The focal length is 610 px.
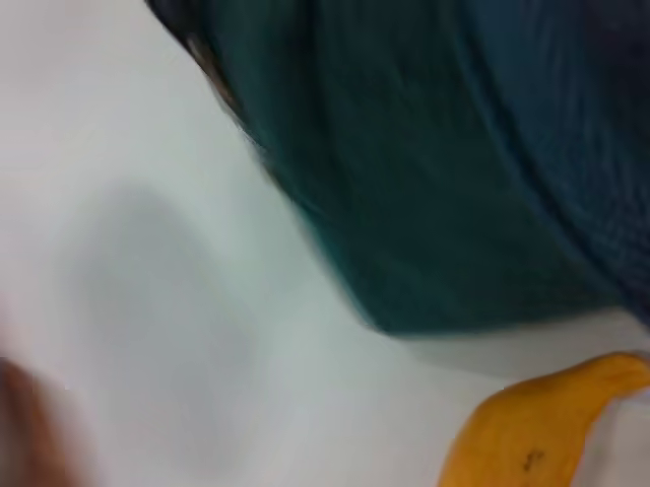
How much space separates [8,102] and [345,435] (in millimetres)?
347

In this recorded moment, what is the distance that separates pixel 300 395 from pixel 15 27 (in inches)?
14.84

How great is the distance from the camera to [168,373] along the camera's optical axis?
0.32 metres

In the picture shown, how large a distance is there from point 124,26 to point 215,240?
0.19 meters

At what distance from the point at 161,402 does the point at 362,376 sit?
0.11 metres

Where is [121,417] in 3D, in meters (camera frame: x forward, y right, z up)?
(0.321, -0.109, -0.089)

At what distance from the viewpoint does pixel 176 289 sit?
0.33 meters

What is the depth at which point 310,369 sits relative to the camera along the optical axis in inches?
11.27

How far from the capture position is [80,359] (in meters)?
0.34

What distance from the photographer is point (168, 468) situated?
301 millimetres

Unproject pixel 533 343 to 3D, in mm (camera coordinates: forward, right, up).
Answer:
(249, 81, -40)

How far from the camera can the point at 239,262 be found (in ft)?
1.05

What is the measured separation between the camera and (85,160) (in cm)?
39.0

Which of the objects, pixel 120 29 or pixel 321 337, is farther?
pixel 120 29

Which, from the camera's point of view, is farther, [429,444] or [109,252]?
[109,252]

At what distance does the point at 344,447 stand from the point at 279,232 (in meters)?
0.11

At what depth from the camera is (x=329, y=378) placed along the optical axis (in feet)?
0.92

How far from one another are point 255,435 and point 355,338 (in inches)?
2.59

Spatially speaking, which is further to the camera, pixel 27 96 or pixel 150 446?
pixel 27 96

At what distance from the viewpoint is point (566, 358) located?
0.24m

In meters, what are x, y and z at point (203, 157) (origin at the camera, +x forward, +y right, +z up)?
(0.352, -0.073, 0.050)
